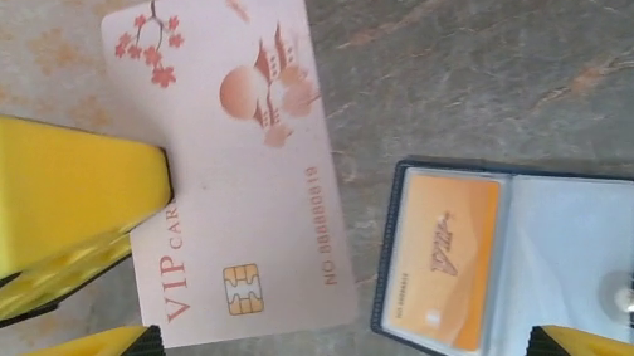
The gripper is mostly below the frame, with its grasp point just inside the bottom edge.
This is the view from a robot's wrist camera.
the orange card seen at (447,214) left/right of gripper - right
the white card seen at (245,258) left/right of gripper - left
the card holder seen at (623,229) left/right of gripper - right
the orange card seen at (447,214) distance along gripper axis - 15.7 cm
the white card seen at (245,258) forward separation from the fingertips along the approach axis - 2.6 cm
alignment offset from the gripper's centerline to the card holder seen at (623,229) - right by 11.6 cm and down by 4.1 cm
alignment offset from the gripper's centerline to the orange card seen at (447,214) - right by 5.6 cm and down by 6.8 cm
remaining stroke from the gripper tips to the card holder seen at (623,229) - 10.2 cm
